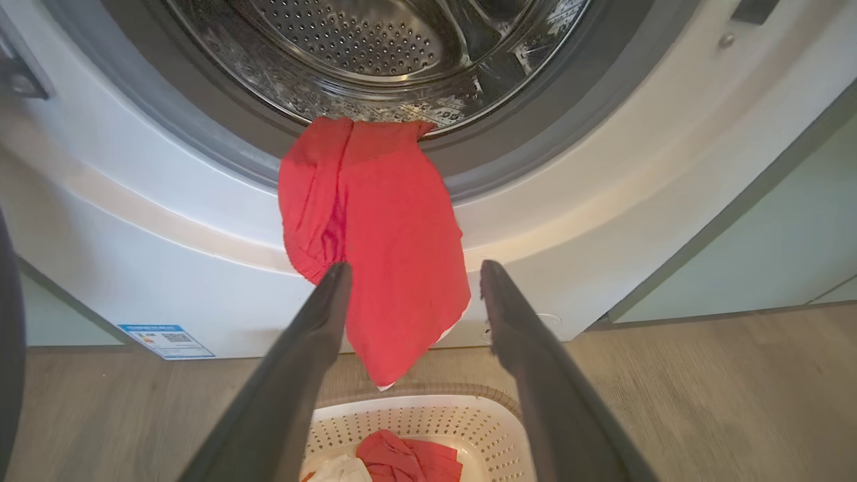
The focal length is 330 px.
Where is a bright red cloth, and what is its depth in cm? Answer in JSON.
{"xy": [381, 254], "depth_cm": 25.7}
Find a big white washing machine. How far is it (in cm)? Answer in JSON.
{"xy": [637, 200], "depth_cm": 26.4}
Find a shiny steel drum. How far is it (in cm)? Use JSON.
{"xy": [362, 40], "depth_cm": 50.0}
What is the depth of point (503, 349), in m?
0.081
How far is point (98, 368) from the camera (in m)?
0.456
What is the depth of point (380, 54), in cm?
51.5
